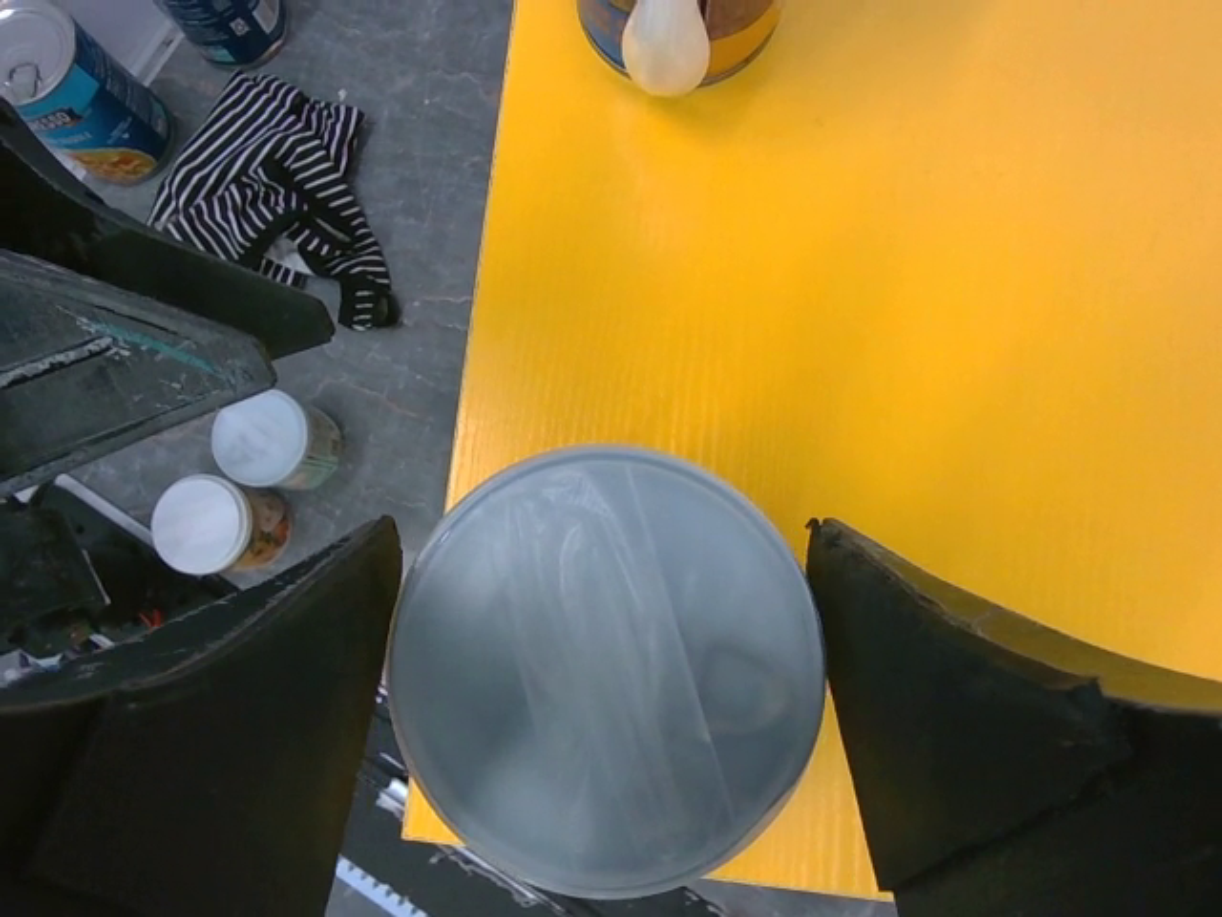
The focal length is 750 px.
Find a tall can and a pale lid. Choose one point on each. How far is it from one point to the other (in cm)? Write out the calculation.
Tall can: at (739, 27), depth ≈ 20.5 cm
Pale lid: at (201, 526), depth ≈ 49.5 cm
Difference across the image ≈ 35.0 cm
Depth difference = 49.5 - 20.5 = 29.0 cm
Straight-line distance = √(difference across the image² + depth difference²) = √(35.0² + 29.0²) = 45.5 cm
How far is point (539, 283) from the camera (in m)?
0.226
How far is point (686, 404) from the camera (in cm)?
21.9
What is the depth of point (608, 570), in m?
0.126
